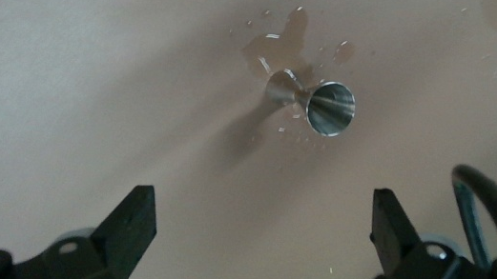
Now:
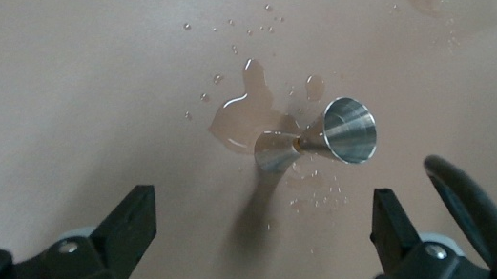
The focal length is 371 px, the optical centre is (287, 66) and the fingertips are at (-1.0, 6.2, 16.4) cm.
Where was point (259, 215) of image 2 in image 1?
[251, 127]
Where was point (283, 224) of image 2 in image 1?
[266, 141]
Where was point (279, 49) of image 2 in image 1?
[329, 7]
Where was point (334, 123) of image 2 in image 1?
[328, 95]
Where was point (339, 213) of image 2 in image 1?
[311, 154]
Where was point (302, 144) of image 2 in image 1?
[298, 97]
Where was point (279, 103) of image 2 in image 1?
[307, 52]
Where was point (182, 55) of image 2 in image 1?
out of view
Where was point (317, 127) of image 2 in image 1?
[311, 95]
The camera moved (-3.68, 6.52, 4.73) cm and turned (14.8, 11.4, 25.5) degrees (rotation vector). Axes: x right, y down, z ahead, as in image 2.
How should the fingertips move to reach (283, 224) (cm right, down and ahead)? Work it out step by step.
Match in image 1: (266, 141)
Lens distortion: small
Without the rotation = (266, 141) rotated by (-14.8, -11.4, -25.5) degrees = (249, 268)
Disparity in y = 268 - 224 = 44 px
Pixels from centre = 268 - 66 = 202 px
Depth = (focal length * move down - pixels from centre * move ahead) / disparity = (371 * 6.52 - 202 * 4.73) / 44 = (2418.92 - 955.46) / 44 = 1463.46 / 44 = 33.3 cm
Right of the camera = (x - centre x) * depth / focal length = (283 - 287) * 33.3 / 371 = -0.4 cm
Down from the camera = (y - centre y) * depth / focal length = (224 - 66) * 33.3 / 371 = 14.2 cm
Offset = (right, down, depth) - fingertips = (-0.4, 14.2, 33.3) - (-1.0, 6.2, 16.4) = (0.6, 8.0, 16.9) cm
Between the fingers? no
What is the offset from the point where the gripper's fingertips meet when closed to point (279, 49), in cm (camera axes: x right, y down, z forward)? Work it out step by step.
Match in image 1: (329, 7)
Lens distortion: small
Without the rotation = (329, 7) rotated by (-14.8, -11.4, -25.5) degrees = (249, 105)
Disparity in y = 105 - 49 = 56 px
Pixels from centre = 105 - 66 = 39 px
Depth = (focal length * move down - pixels from centre * move ahead) / disparity = (371 * 6.52 - 39 * 4.73) / 56 = (2418.92 - 184.47) / 56 = 2234.45 / 56 = 39.9 cm
Right of the camera = (x - centre x) * depth / focal length = (279 - 287) * 39.9 / 371 = -0.9 cm
Down from the camera = (y - centre y) * depth / focal length = (49 - 66) * 39.9 / 371 = -1.8 cm
Offset = (right, down, depth) - fingertips = (-0.9, -1.8, 39.9) - (-1.0, 6.2, 16.4) = (0.1, -8.0, 23.5) cm
Between the fingers? no
